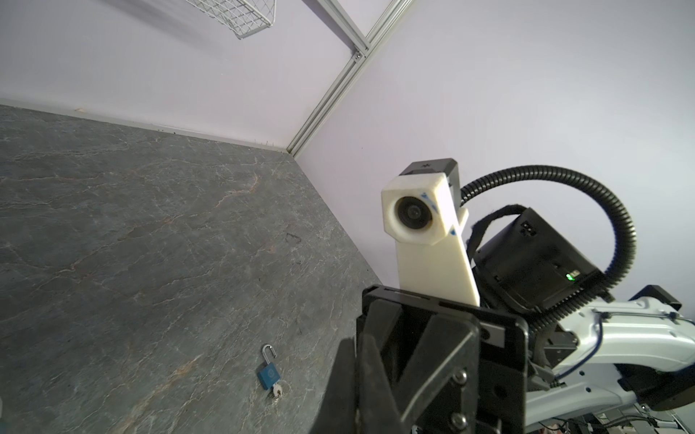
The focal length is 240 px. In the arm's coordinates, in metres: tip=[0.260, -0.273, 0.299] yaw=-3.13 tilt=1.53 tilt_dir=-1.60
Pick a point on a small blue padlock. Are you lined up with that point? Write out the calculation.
Small blue padlock: pixel (269, 375)
Where the gripper would land, going straight down: below the picture
Gap right in the picture ≈ 0.085 m
Gap up in the picture ≈ 0.134 m
Picture right, in the arm's axes = (cos(yaw), sin(yaw)) = (cos(-3.13), sin(-3.13)) = (-1.000, -0.012)
Picture up, in the arm's axes = (-sin(yaw), cos(yaw)) = (0.012, -1.000)
Move = gap right * picture right + gap up * picture up = 0.085 * (-1.000, -0.012) + 0.134 * (0.012, -1.000) = (-0.083, -0.135) m
Goal = tip + move = (0.260, -0.273) + (-0.083, -0.135) = (0.177, -0.408) m
Length of the move = sqrt((-0.083)^2 + (-0.135)^2) = 0.158 m
Lined up (within 0.02 m)? 0.158 >= 0.02, so no
